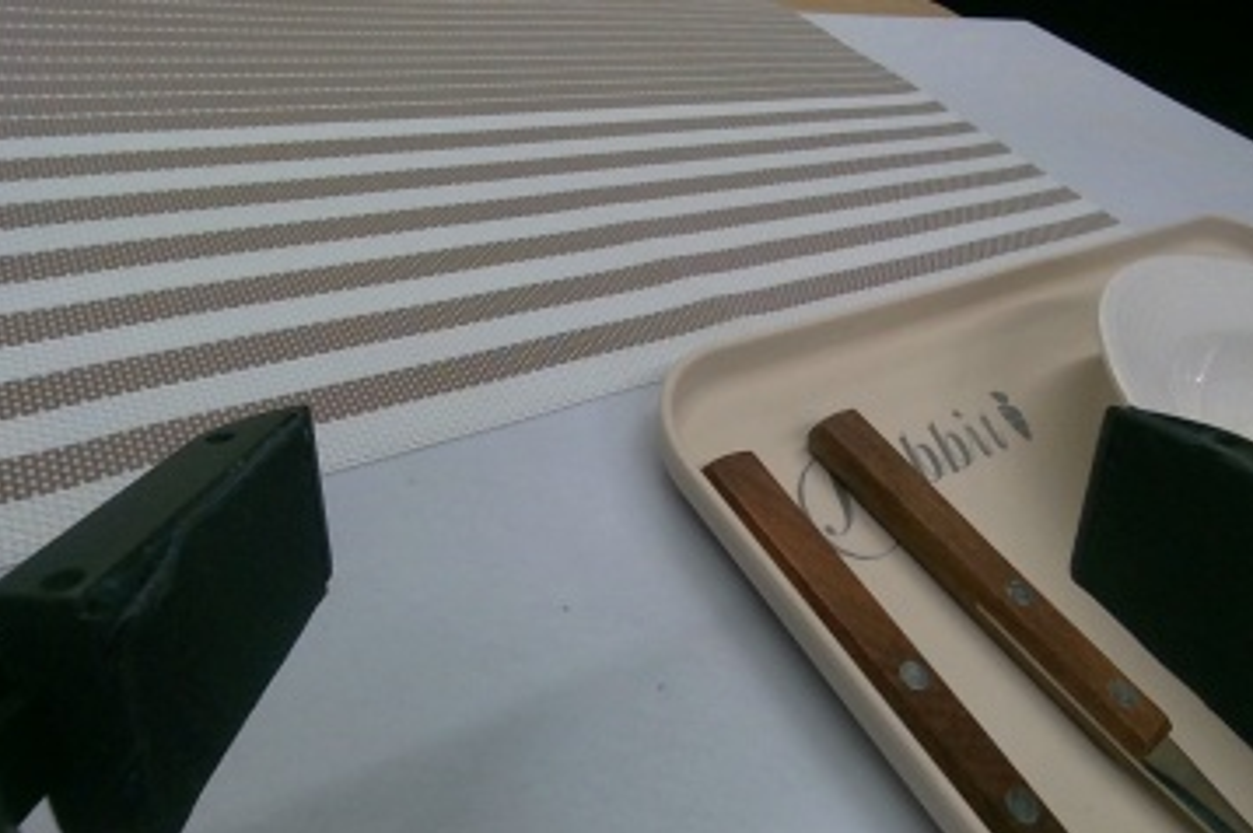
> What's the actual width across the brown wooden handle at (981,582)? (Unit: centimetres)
~1.4 centimetres
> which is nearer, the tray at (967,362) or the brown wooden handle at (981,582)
the brown wooden handle
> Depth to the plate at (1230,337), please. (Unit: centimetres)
~26.0 centimetres
